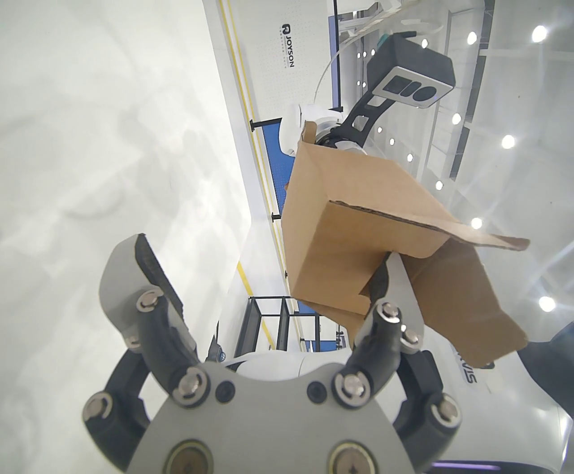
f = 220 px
Give an estimate of the distance between the surface at (154, 280) and the surface at (144, 370). Use a full sentence.
The surface at (154, 280) and the surface at (144, 370) are 1.3 in apart.
What's the depth to the surface at (154, 280)? Use a full sentence.
The distance between the camera and the surface at (154, 280) comes out to 3.3 in.
How far apart, point to point, are the surface at (45, 370) and the surface at (466, 348)? Use a full sentence.
The straight-line distance between the surface at (45, 370) and the surface at (466, 348) is 11.5 in.
depth of the surface at (321, 31) relative to the surface at (466, 348), how much more
Use a full sentence.
The depth gap between the surface at (466, 348) and the farther surface at (321, 31) is 77.5 in.
Need depth of the surface at (190, 234) from the camera. Use a full sentence.
The camera is separated from the surface at (190, 234) by 14.9 in.
